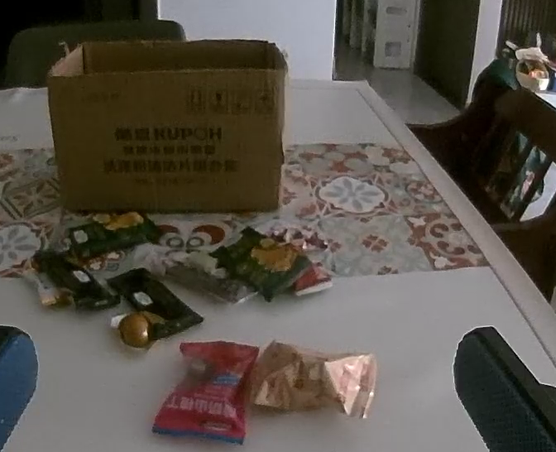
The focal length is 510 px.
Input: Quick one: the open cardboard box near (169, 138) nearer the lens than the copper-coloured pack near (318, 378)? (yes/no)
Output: No.
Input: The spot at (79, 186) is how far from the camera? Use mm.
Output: Depth: 491 mm.
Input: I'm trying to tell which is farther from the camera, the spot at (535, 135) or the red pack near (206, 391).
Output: The spot at (535, 135), I'd say.
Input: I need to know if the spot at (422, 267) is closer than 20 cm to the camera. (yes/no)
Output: No.
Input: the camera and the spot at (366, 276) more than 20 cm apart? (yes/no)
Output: Yes.
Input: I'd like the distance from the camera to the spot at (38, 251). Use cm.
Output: It's roughly 42.2 cm from the lens.
